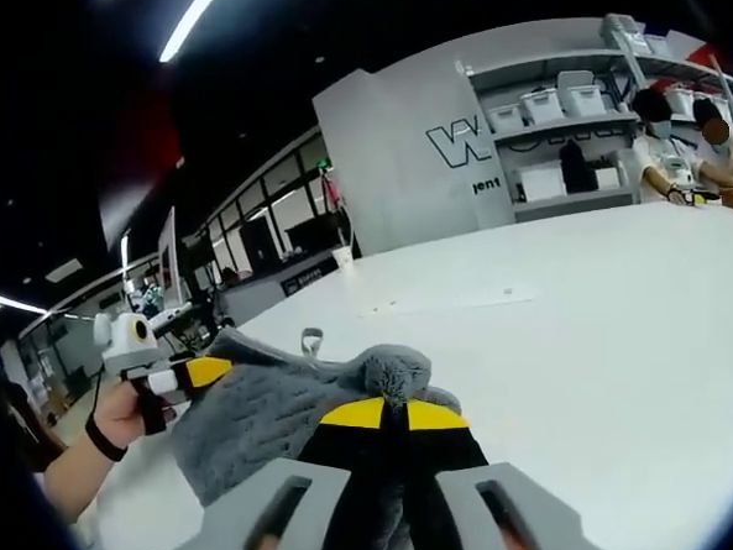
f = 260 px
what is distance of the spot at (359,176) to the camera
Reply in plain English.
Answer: The distance between the camera and the spot at (359,176) comes out to 2571 mm.
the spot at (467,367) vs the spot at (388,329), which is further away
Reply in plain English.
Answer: Between the spot at (467,367) and the spot at (388,329), the object deeper in the scene is the spot at (388,329).
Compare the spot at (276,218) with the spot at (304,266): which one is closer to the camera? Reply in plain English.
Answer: Of the two, the spot at (276,218) and the spot at (304,266), the one nearest the camera is the spot at (304,266).
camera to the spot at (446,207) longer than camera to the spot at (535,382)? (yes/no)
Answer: Yes.
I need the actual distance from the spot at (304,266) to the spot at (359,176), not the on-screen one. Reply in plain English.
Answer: The spot at (304,266) and the spot at (359,176) are 1075 mm apart.
